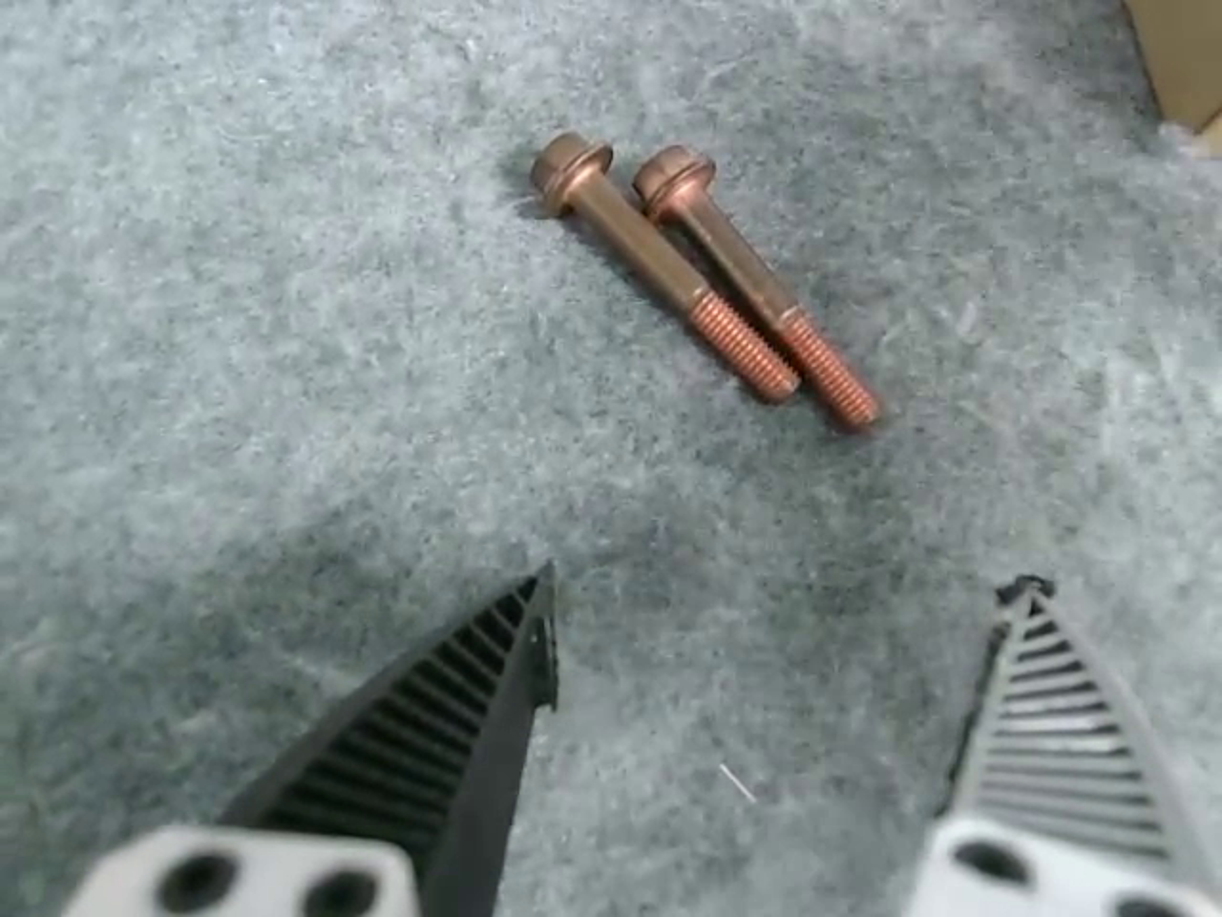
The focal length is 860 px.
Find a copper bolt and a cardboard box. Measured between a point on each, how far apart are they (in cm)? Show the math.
Copper bolt: pixel (569, 167), depth ≈ 18.8 cm
Cardboard box: pixel (1177, 29), depth ≈ 24.1 cm
Difference across the image ≈ 17.8 cm
Depth difference = 24.1 - 18.8 = 5.3 cm
Distance = √(difference across the image² + depth difference²) = √(17.8² + 5.3²) = 18.6 cm
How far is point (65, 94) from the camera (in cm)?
19.5
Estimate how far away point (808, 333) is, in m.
0.188
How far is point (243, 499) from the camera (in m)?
0.168
